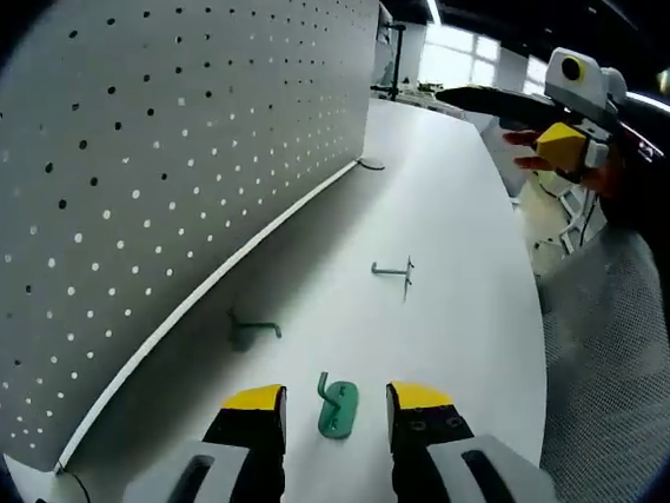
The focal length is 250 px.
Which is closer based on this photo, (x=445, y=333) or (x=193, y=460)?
(x=193, y=460)

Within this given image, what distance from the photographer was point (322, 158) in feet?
1.177

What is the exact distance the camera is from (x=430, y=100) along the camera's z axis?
2.597 metres

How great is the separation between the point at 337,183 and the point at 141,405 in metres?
0.412

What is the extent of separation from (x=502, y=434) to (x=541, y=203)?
11.473 feet

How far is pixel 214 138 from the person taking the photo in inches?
6.87

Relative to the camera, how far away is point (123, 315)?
13.8 centimetres

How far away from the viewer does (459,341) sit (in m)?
0.204

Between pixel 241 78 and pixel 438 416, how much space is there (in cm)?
25.7

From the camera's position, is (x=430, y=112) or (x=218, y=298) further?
(x=430, y=112)

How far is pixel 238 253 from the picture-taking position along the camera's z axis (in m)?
0.272

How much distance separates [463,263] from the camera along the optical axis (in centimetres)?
28.7

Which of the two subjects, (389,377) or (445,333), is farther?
(445,333)

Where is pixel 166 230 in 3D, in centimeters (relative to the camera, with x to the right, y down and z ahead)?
(-13.2, -1.9, 16.4)

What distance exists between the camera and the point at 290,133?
26.6 centimetres

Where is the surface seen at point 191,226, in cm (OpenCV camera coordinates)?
(-12.3, -2.3, 18.8)

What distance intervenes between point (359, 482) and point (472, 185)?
567 mm

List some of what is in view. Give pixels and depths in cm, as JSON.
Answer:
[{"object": "green hook", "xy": [336, 408], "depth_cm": 15.0}, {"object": "table", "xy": [462, 297], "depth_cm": 24.5}]
